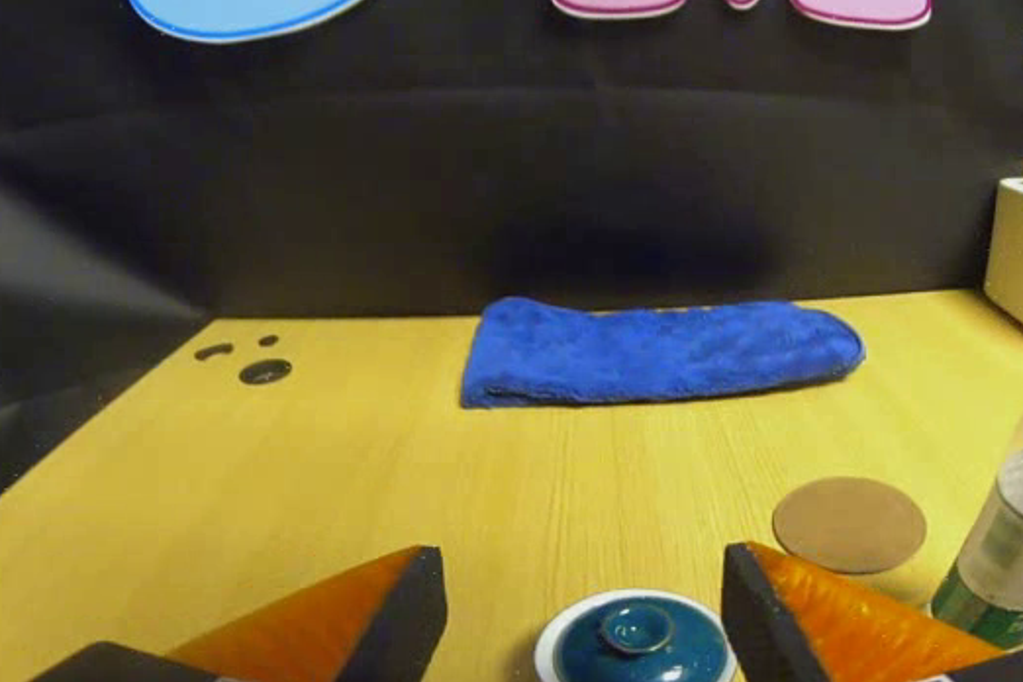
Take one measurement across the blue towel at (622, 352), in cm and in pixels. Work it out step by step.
Real span ≈ 35.3 cm
Edge pixels: (471, 352), (863, 352)
Span in the image = 863 − 471 = 392 px
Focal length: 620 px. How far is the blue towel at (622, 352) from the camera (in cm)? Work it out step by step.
Depth = focal length × real span ÷ span in the image = 620 × 35.3 ÷ 392 = 55.8 cm
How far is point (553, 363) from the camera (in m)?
0.544
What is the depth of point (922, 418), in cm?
42.9
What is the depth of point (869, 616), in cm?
9.3
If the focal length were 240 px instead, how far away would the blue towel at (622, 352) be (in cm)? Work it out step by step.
Depth = focal length × real span ÷ span in the image = 240 × 35.3 ÷ 392 = 21.6 cm
